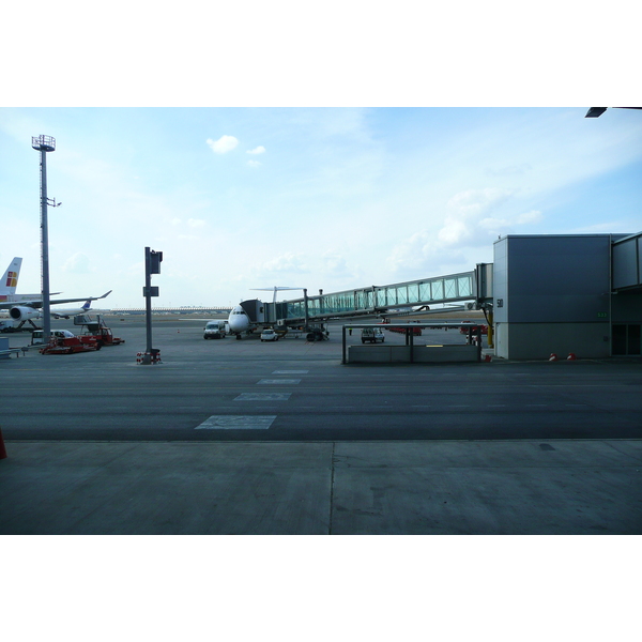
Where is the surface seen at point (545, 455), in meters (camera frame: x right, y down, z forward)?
(4.60, 2.75, 9.80)

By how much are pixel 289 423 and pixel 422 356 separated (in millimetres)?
16368

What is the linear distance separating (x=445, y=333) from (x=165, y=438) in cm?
6085

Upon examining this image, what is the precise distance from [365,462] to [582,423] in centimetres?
687

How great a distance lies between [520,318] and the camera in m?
28.8

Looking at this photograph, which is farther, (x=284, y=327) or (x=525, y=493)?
(x=284, y=327)

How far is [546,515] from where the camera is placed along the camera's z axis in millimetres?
6852

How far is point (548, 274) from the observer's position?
28.7 metres

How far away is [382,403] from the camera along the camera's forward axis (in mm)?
15586

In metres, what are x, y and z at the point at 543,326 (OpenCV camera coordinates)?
(13.37, 0.35, 28.78)

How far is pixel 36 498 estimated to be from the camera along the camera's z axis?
7645 millimetres

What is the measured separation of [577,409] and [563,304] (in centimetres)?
1635

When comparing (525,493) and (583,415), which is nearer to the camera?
(525,493)

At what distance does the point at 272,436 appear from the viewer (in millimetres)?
11609

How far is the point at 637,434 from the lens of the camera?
37.5 feet

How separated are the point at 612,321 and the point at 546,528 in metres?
26.7

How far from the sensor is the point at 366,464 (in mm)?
9297

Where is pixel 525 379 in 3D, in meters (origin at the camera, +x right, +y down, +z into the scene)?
(8.85, 2.52, 20.66)

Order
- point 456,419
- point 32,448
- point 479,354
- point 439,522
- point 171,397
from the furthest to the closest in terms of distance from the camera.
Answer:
point 479,354 > point 171,397 > point 456,419 > point 32,448 > point 439,522

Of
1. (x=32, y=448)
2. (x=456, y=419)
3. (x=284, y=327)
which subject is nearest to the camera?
(x=32, y=448)

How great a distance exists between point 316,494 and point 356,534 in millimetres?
1499

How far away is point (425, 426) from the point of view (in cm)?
1248

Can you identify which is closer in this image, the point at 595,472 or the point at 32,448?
the point at 595,472
